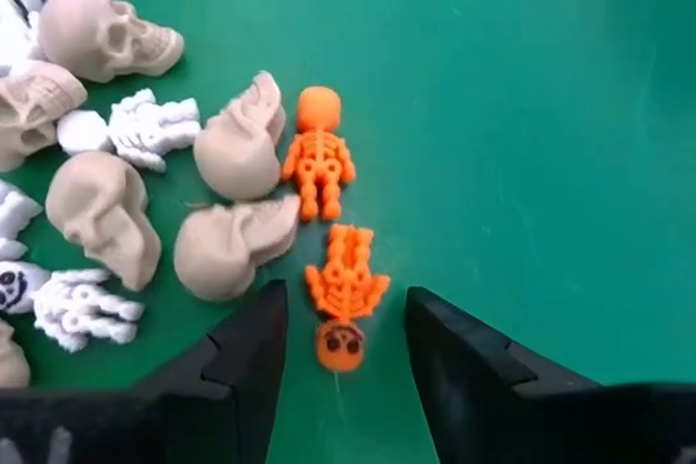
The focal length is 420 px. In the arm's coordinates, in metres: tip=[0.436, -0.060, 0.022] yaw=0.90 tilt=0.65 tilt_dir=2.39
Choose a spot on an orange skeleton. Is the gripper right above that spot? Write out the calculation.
Orange skeleton: at (348, 264)
Going straight down, the gripper lands at: (341, 303)
Offset right in the image ≈ 0.000 m
Offset up in the image ≈ 0.008 m
Image right, in the arm's axes = (cos(yaw), sin(yaw)) = (cos(0.90), sin(0.90)) = (0.622, 0.783)
Image up, in the arm's axes = (-sin(yaw), cos(yaw)) = (-0.783, 0.622)
Move = offset right * image right + offset up * image up = 0.000 * (0.622, 0.783) + 0.008 * (-0.783, 0.622) = (-0.006, 0.005) m
Goal = tip + move = (0.436, -0.060) + (-0.006, 0.005) = (0.430, -0.055) m
Distance to move = sqrt((-0.006)^2 + 0.005^2) = 0.008 m
Lined up (within 0.02 m)? 0.008 < 0.02, so yes
